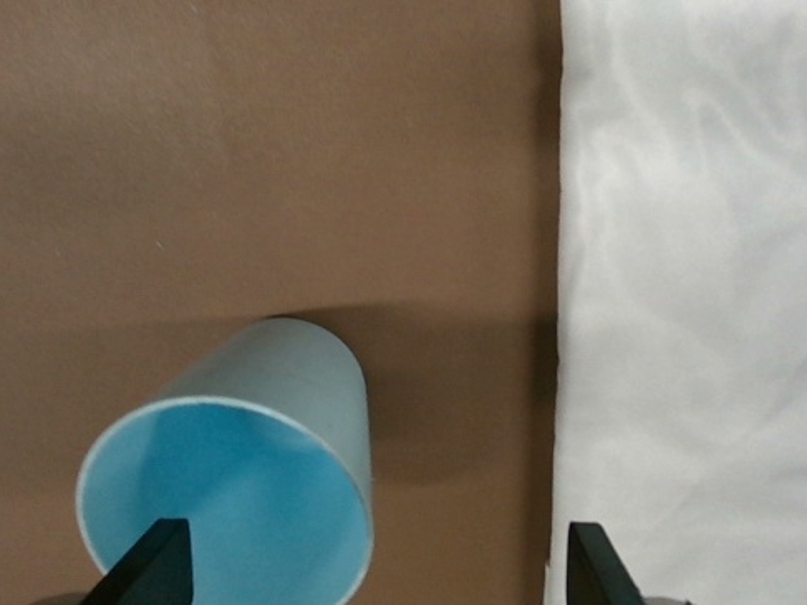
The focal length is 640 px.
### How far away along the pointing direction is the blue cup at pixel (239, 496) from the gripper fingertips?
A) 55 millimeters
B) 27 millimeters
A)

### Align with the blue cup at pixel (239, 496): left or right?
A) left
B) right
A)

